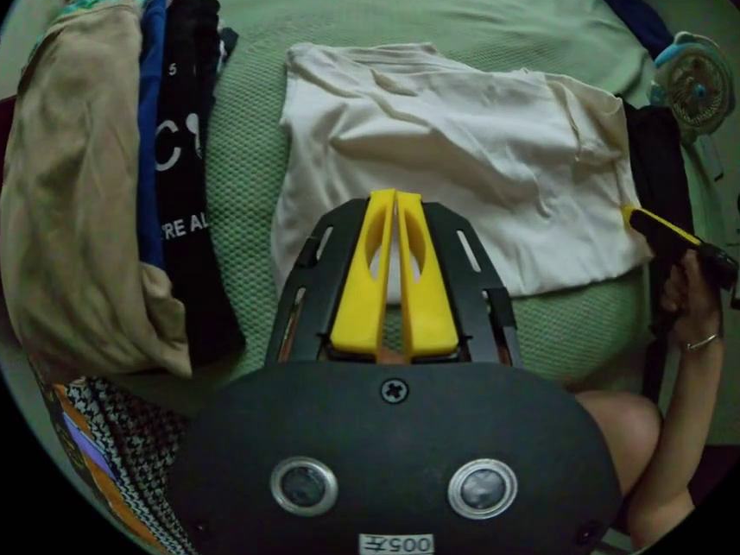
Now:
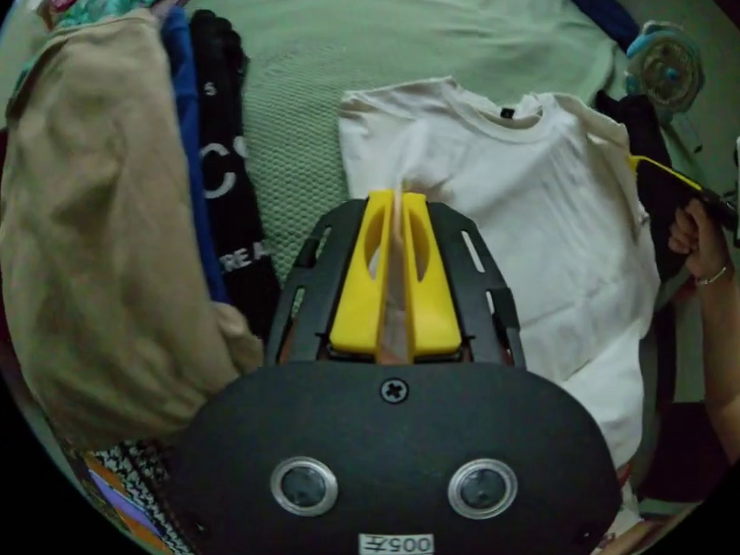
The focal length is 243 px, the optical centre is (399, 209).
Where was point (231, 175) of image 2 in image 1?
[178, 150]
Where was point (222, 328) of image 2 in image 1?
[145, 287]
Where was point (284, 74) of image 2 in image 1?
[265, 51]
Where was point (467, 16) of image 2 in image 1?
[479, 1]
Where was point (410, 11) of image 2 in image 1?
out of view
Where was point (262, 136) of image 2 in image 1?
[230, 112]
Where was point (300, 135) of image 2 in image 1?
[265, 112]
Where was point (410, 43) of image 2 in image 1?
[404, 23]
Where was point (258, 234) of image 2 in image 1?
[201, 207]
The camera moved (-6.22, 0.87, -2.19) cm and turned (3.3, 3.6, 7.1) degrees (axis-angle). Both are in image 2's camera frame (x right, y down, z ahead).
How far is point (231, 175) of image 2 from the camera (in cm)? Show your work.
In image 1: (178, 150)
Lens distortion: too large to triangulate
Estimated depth: about 15.2 cm
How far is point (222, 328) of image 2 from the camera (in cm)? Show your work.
In image 1: (145, 287)
Lens distortion: too large to triangulate
Estimated depth: about 11.2 cm
